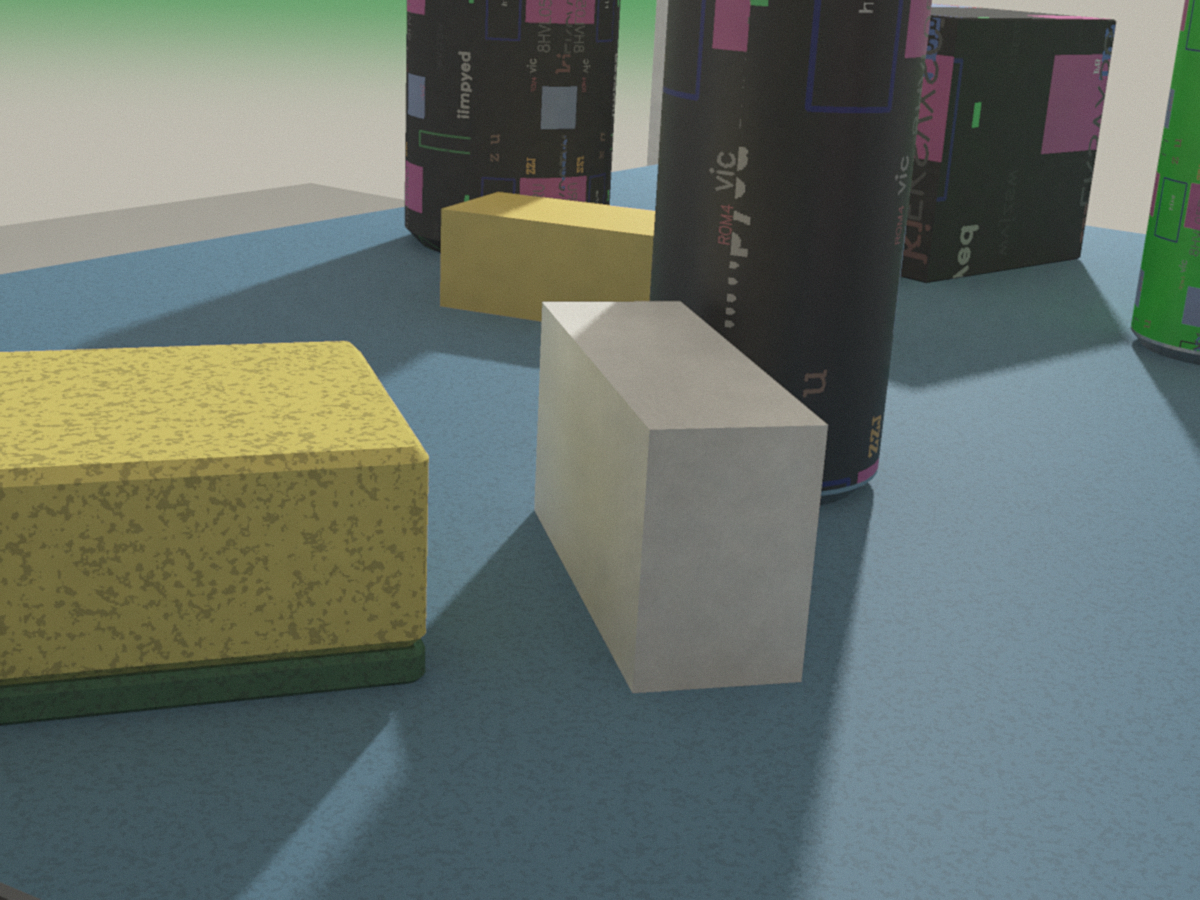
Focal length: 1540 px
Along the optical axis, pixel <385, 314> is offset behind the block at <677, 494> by 23.3 cm.
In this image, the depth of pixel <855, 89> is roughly 29.4 cm.
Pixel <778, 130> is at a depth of 29.5 cm.
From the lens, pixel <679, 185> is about 31.0 cm away.
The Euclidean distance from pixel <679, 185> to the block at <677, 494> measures 9.8 cm.
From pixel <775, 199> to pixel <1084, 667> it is 10.6 cm.
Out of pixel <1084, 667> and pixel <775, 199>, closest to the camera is pixel <1084, 667>.
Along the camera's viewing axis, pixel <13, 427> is 22.9 cm out.
